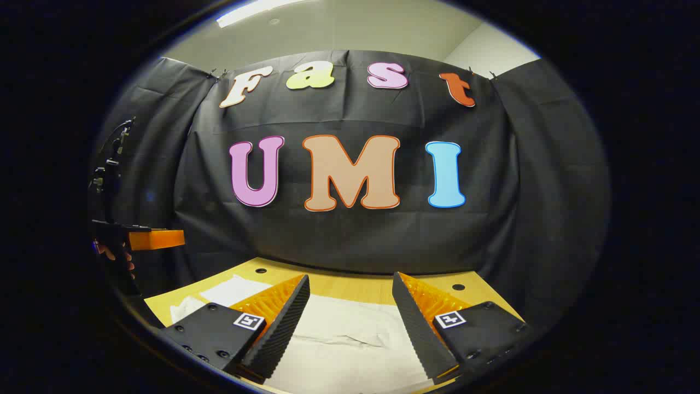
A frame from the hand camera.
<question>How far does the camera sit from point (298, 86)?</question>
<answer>Point (298, 86) appears at a camera distance of 56.9 centimeters.</answer>
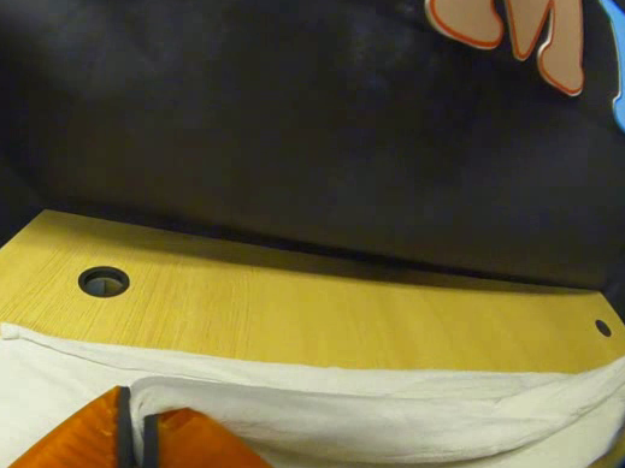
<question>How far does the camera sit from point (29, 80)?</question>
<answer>Point (29, 80) appears at a camera distance of 25.0 centimeters.</answer>
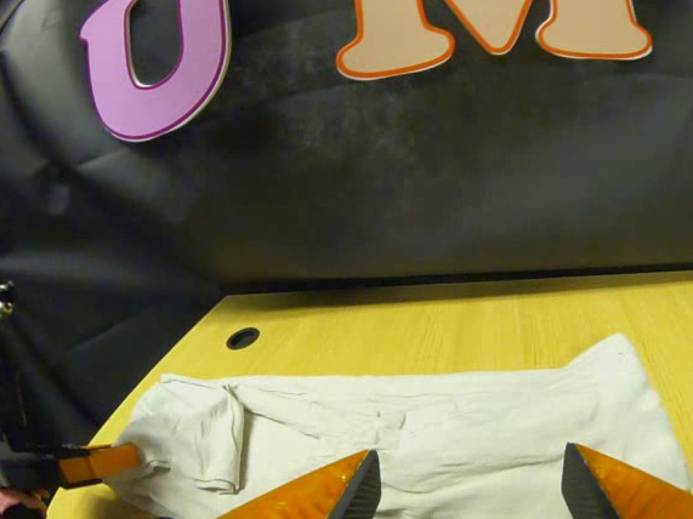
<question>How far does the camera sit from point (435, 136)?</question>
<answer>Point (435, 136) appears at a camera distance of 44.9 centimeters.</answer>
